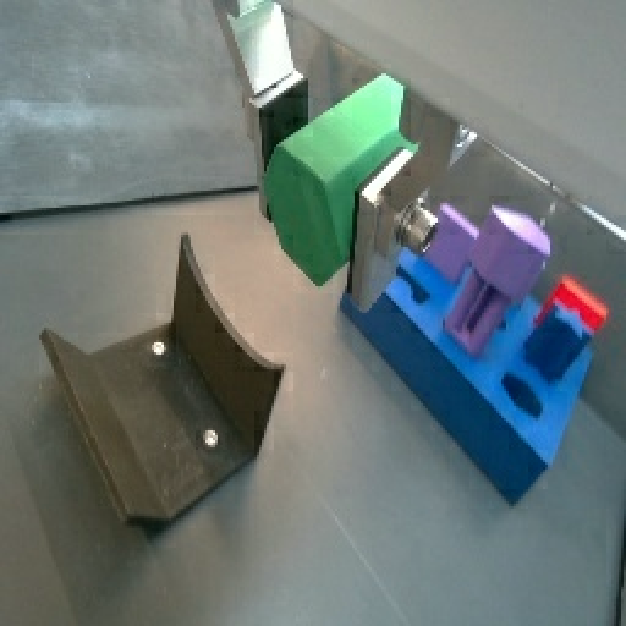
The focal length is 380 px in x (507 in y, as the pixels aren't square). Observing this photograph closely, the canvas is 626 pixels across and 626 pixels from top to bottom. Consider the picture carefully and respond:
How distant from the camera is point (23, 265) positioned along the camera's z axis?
0.32 m

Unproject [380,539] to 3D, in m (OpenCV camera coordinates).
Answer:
(0.055, 0.127, 0.283)

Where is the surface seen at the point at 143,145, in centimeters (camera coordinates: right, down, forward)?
(-18.7, -14.4, 43.4)

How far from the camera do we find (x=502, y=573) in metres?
0.30

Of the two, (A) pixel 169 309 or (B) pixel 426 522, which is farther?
(A) pixel 169 309

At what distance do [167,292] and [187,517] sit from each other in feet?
0.57

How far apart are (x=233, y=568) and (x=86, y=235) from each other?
0.28 meters

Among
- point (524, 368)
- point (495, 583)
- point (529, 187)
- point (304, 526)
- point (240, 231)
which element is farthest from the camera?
point (529, 187)

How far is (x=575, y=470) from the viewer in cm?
40.9

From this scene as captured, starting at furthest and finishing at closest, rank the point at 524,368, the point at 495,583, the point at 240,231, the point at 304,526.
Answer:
the point at 240,231 > the point at 524,368 > the point at 495,583 > the point at 304,526

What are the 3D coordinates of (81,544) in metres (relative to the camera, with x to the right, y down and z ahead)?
(-0.129, 0.100, 0.218)

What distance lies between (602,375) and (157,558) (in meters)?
0.54

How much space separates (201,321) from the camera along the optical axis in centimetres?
29.7

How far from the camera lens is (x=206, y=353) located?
0.30 metres

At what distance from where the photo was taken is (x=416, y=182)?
0.11m

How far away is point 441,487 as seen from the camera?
1.092ft

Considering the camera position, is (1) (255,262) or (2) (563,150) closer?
(2) (563,150)

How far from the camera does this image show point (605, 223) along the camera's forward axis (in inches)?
18.55

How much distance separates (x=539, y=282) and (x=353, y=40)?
0.54 metres

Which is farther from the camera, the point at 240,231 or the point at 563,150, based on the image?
the point at 240,231

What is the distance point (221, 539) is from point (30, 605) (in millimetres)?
101

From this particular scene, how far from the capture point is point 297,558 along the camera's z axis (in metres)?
0.26

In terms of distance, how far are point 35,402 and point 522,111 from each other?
0.30 metres
